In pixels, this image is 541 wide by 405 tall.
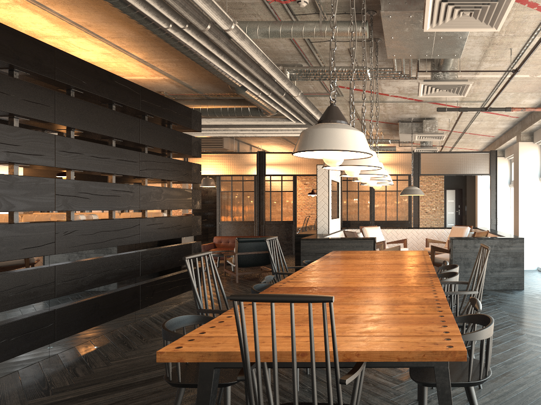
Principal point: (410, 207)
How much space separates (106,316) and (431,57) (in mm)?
4283

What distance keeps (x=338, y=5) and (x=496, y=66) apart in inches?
95.3

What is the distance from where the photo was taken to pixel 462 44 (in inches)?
163

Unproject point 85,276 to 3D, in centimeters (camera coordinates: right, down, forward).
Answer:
(-313, 67, 425)

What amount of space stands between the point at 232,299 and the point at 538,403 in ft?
7.57

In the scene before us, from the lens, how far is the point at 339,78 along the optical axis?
5.29m

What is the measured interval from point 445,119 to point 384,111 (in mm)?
1431

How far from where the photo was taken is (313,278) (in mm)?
3294

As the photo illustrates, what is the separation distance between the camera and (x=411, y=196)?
1220cm

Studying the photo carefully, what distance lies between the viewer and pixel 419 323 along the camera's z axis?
200 centimetres

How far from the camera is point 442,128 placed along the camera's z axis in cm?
995

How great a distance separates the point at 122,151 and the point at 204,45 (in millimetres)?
1870

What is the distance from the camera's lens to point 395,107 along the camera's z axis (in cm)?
783

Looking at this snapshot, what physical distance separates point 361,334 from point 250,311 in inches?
29.0

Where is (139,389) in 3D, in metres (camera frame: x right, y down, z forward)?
(-1.96, 1.33, 3.19)

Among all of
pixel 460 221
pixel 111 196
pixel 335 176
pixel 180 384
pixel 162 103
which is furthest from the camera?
pixel 460 221

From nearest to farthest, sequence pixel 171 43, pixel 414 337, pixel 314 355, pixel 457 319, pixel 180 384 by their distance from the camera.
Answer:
pixel 314 355
pixel 414 337
pixel 180 384
pixel 457 319
pixel 171 43

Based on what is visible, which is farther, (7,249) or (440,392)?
(7,249)

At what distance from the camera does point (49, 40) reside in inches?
183

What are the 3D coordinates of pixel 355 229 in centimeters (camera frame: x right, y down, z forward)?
(-129, 53, 1041)

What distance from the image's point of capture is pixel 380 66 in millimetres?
5558

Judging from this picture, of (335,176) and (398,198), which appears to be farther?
(398,198)
